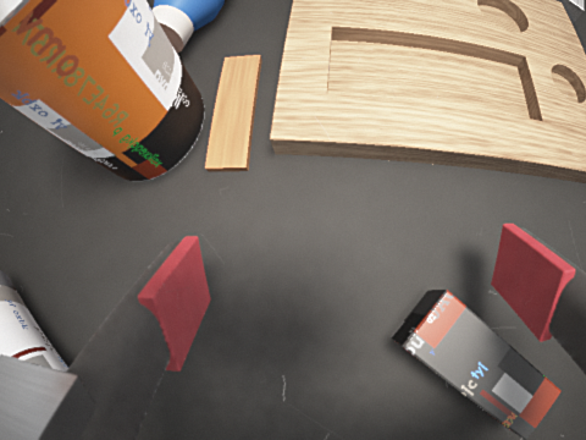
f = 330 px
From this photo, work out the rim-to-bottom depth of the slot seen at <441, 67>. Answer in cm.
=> 1 cm
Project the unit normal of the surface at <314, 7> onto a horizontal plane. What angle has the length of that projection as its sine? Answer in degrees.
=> 0°
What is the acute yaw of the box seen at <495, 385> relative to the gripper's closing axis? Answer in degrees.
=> 43°
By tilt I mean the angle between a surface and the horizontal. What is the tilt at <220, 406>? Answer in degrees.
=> 0°
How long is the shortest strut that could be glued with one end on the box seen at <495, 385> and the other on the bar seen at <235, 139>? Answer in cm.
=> 10 cm
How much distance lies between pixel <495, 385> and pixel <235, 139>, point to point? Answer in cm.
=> 16 cm
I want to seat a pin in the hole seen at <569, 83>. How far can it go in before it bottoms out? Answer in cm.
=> 1 cm
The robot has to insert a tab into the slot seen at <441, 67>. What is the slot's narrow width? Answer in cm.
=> 5 cm
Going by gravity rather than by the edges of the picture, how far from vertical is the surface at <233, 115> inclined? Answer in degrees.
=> 90°
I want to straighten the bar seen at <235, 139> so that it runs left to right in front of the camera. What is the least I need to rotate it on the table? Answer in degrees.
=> 88°
